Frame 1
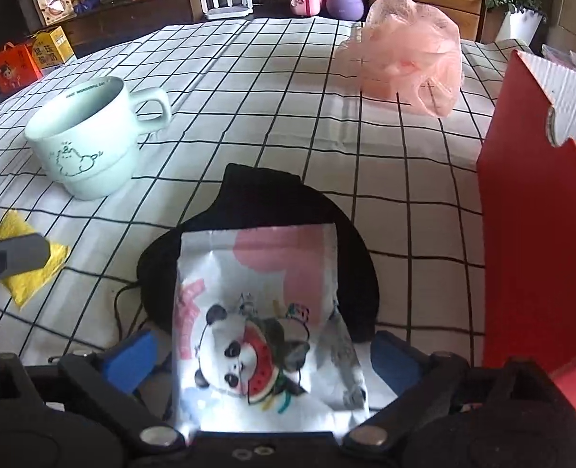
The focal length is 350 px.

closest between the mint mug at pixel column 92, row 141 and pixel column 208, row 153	The mint mug at pixel column 92, row 141
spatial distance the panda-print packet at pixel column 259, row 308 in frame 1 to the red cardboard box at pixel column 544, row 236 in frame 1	13 centimetres
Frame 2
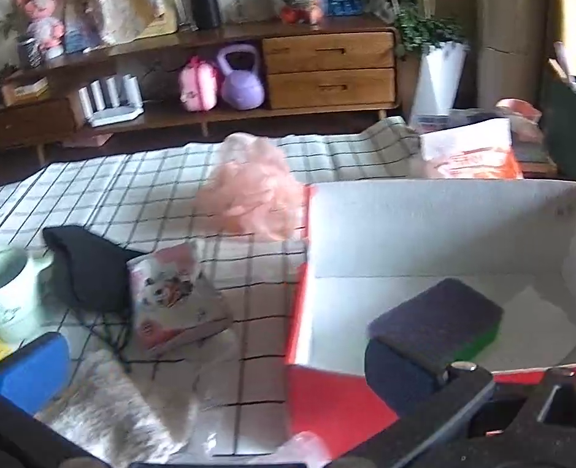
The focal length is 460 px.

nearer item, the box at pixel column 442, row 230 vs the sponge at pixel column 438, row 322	The sponge
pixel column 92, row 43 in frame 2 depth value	183 centimetres
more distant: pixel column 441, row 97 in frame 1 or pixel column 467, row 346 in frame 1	Pixel column 441, row 97 in frame 1
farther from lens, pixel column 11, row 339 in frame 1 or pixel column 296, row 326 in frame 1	Pixel column 11, row 339 in frame 1
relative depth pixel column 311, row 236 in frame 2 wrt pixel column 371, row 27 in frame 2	-126 centimetres
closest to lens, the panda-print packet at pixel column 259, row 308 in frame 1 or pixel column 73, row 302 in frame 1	The panda-print packet at pixel column 259, row 308 in frame 1
